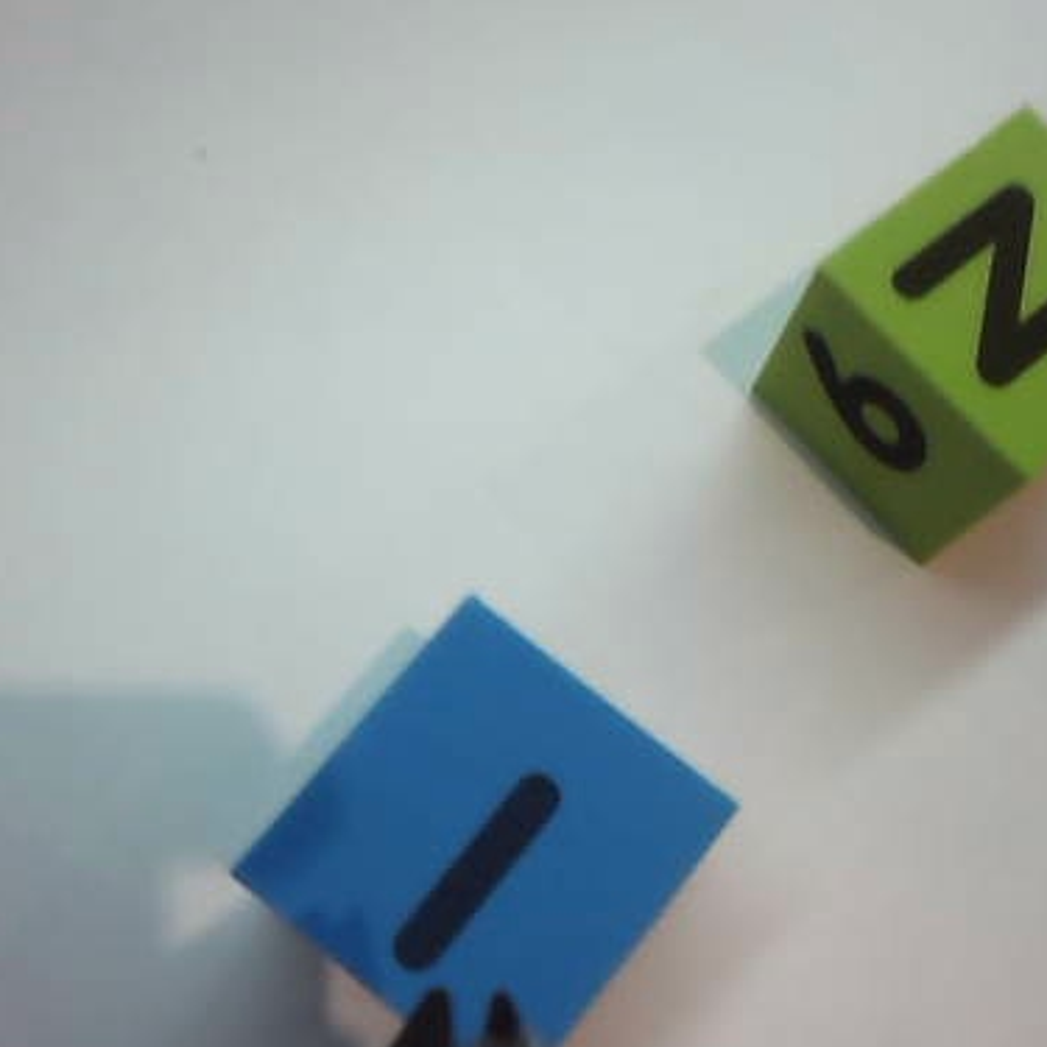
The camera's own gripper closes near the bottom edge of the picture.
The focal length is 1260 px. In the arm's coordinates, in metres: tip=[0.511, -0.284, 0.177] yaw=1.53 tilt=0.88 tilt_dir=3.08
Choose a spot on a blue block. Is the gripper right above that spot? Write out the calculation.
Blue block: at (487, 864)
Where the gripper would land: (500, 1036)
Gap right in the image: about -0.002 m
Gap up in the image: about 0.022 m
Image right, in the arm's axes = (cos(yaw), sin(yaw)) = (cos(1.53), sin(1.53)) = (0.041, 0.999)
Image up, in the arm's axes = (-sin(yaw), cos(yaw)) = (-0.999, 0.041)
Move = gap right * image right + gap up * image up = -0.002 * (0.041, 0.999) + 0.022 * (-0.999, 0.041) = (-0.022, -0.001) m
New position = tip + move = (0.511, -0.284) + (-0.022, -0.001) = (0.489, -0.285) m
Distance to move = sqrt((-0.022)^2 + (-0.001)^2) = 0.022 m
Lined up (within 0.02 m)? 0.022 >= 0.02, so no
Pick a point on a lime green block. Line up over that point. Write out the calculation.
Lime green block: at (984, 325)
Where the gripper would land: (500, 1036)
Gap right in the image: about 0.073 m
Gap up in the image: about 0.108 m
Image right, in the arm's axes = (cos(yaw), sin(yaw)) = (cos(1.53), sin(1.53)) = (0.041, 0.999)
Image up, in the arm's axes = (-sin(yaw), cos(yaw)) = (-0.999, 0.041)
Move = gap right * image right + gap up * image up = 0.073 * (0.041, 0.999) + 0.108 * (-0.999, 0.041) = (-0.105, 0.077) m
New position = tip + move = (0.511, -0.284) + (-0.105, 0.077) = (0.406, -0.207) m
Distance to move = sqrt((-0.105)^2 + 0.077^2) = 0.130 m
Lined up already (within 0.02 m)? 0.130 >= 0.02, so no
